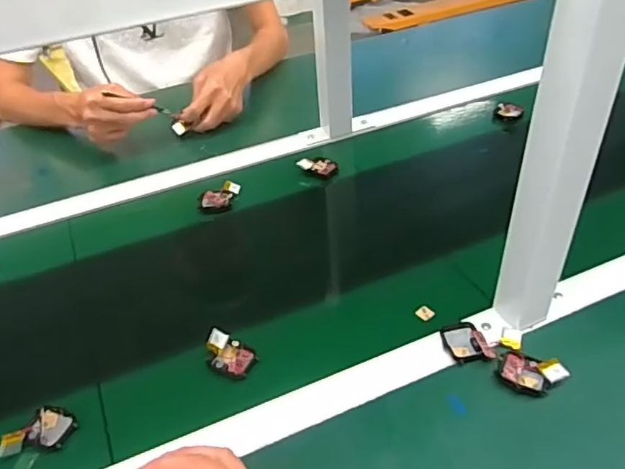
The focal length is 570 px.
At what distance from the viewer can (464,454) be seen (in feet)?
1.599

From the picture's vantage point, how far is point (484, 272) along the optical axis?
2.078 ft

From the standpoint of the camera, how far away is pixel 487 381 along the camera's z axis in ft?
1.730

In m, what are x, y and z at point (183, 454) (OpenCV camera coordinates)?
(-0.092, 0.157, 0.405)

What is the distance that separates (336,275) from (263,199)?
310 millimetres

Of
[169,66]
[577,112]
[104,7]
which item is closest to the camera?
[104,7]

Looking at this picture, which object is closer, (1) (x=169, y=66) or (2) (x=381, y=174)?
(2) (x=381, y=174)

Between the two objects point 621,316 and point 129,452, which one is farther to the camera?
point 621,316

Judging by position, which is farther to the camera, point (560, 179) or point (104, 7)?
point (560, 179)

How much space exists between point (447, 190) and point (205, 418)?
54.2 centimetres

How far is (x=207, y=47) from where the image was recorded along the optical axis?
107.8 cm

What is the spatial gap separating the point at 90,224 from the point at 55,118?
25.8 cm

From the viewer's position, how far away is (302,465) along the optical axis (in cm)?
47.3

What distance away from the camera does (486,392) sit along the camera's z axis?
1.707ft

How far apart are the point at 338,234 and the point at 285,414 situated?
514mm

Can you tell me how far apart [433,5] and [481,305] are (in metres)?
2.240

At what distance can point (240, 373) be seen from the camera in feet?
1.818

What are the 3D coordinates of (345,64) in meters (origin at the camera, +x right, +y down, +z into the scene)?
(0.048, -0.243, 0.807)

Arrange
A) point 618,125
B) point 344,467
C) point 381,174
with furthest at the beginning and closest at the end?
point 618,125 → point 381,174 → point 344,467

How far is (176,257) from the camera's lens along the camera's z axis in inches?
46.28

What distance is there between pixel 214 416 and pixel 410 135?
21.44 inches

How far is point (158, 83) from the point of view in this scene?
3.520 feet

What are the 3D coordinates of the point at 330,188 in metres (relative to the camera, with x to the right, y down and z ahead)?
(0.031, -0.078, 0.961)
